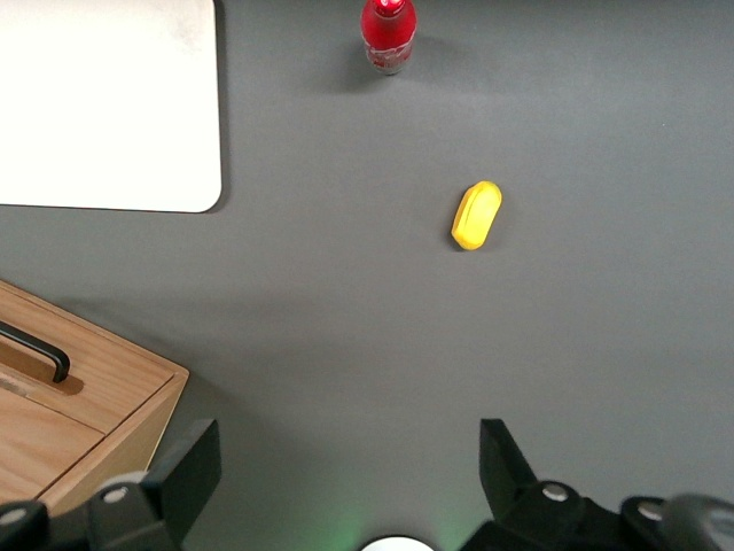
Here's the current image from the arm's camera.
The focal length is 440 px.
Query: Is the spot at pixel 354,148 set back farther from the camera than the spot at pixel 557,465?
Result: no
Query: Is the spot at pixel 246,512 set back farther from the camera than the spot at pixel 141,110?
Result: yes
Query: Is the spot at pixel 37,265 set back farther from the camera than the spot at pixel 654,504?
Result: yes
